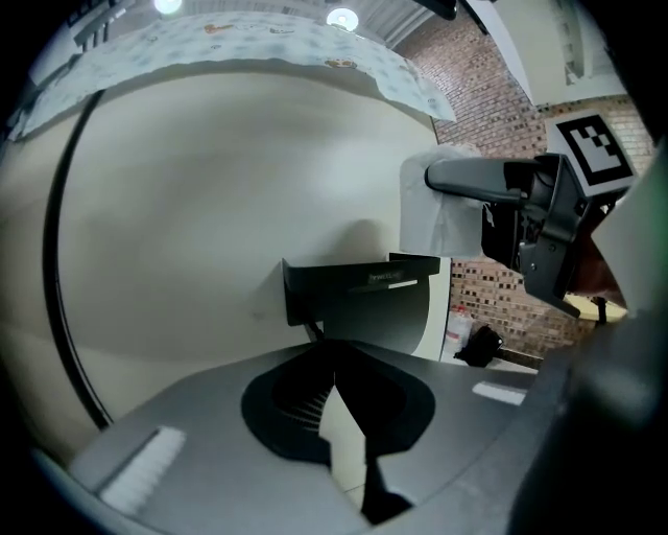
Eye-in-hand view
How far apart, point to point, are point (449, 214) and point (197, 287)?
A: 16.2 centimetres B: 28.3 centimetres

B

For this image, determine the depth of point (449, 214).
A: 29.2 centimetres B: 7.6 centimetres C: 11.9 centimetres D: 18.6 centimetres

C

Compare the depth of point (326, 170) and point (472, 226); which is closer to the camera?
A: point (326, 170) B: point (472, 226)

B

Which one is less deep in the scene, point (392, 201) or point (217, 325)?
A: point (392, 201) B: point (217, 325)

B

